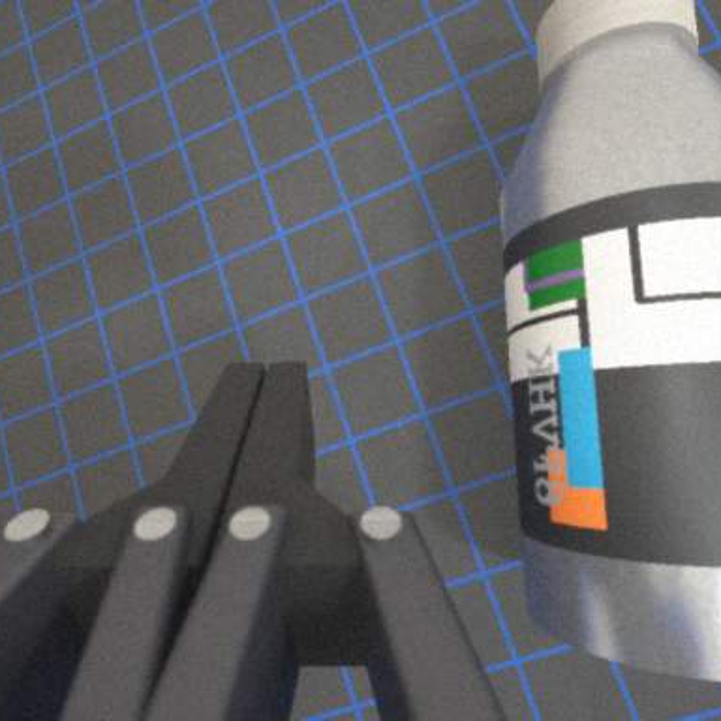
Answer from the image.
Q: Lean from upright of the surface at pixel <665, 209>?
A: 83 degrees
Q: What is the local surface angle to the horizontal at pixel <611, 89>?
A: 32 degrees
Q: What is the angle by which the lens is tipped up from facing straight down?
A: 14 degrees
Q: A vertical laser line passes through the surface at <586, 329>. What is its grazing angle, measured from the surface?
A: 54 degrees
